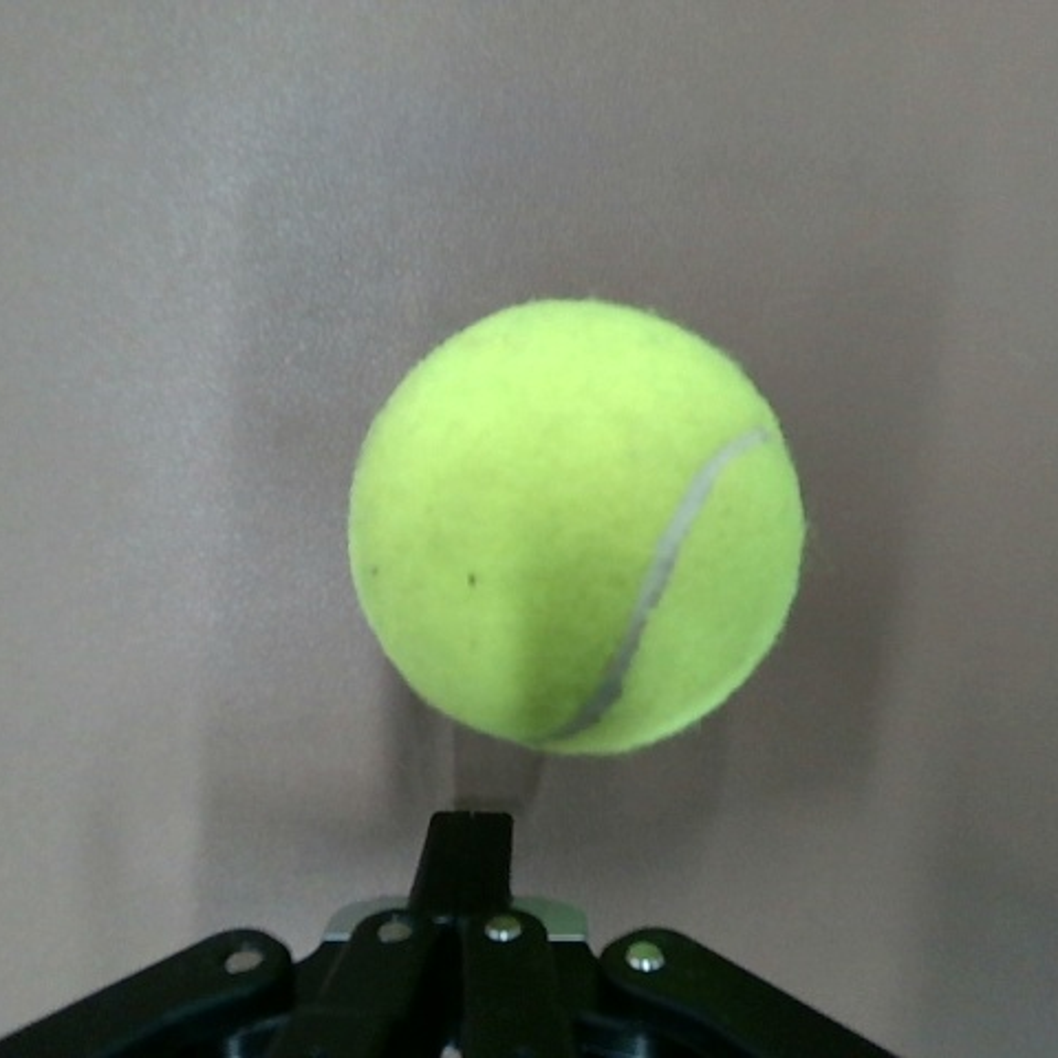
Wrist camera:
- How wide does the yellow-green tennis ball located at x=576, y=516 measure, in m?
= 0.061
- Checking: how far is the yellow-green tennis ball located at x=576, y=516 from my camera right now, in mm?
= 105
